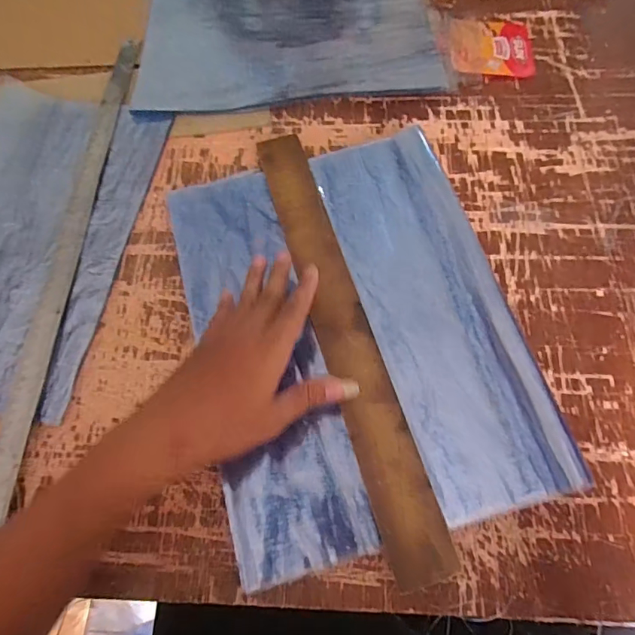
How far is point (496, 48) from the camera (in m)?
0.545
